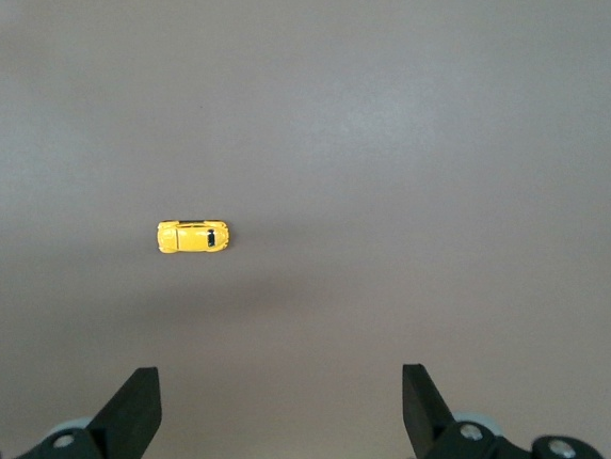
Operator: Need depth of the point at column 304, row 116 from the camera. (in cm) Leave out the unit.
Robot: 59.7
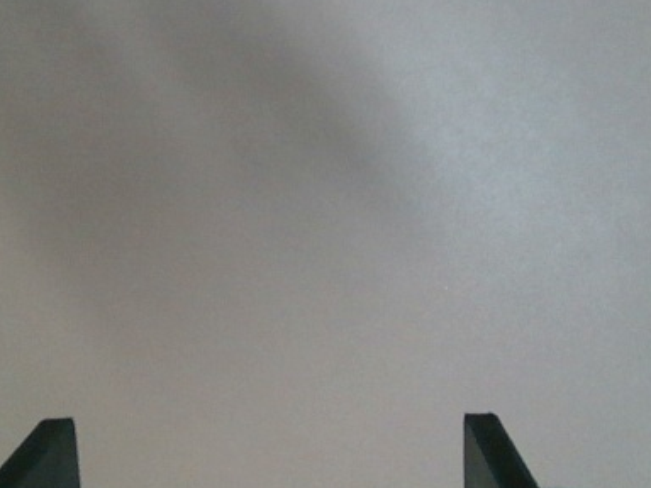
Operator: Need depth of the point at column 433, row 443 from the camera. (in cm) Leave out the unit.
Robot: 55.0
